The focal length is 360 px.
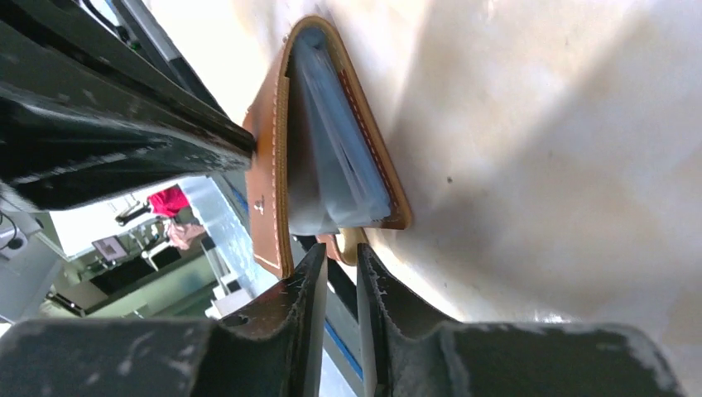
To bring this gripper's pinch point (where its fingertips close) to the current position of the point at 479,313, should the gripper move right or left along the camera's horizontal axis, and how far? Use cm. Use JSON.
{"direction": "right", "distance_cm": 4.7}

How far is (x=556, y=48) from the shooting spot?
0.064 meters

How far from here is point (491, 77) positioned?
7.7cm

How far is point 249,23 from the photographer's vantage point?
0.532 ft

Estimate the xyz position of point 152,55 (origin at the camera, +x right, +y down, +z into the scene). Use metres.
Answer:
(-0.206, -0.151, 0.367)

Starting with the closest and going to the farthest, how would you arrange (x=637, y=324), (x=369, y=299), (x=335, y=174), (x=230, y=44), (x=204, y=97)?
1. (x=637, y=324)
2. (x=369, y=299)
3. (x=335, y=174)
4. (x=230, y=44)
5. (x=204, y=97)

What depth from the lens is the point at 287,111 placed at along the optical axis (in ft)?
0.409

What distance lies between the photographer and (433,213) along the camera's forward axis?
0.116m

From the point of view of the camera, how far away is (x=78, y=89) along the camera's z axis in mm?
99

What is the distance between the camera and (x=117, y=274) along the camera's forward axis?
4.830 m

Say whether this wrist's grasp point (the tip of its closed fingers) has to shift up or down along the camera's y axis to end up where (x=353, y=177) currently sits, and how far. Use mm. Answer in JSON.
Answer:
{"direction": "up", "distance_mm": 28}

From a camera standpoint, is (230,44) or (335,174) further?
(230,44)

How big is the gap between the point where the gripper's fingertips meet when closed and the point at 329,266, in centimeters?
9.2

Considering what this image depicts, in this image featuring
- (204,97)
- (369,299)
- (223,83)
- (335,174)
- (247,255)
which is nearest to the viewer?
(369,299)

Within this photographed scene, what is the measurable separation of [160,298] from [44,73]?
5757 mm

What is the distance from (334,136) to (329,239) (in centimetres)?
5.4

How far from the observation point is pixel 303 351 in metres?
0.082

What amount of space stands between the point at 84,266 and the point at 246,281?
5.428 meters

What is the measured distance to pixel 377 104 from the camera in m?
0.113

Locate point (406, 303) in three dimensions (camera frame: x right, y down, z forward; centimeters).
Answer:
(1.3, 2.5, 8.5)

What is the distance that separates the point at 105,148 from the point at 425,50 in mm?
111

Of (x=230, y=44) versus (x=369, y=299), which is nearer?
(x=369, y=299)

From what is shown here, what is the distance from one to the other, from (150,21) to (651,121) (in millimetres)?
426

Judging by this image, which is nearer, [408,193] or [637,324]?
[637,324]

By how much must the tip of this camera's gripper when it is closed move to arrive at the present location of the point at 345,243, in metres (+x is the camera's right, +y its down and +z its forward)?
(0.001, -0.002, 0.005)

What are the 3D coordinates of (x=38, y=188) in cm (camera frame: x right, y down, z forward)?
(-11.2, -0.4, 12.7)

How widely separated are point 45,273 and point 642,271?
1072mm
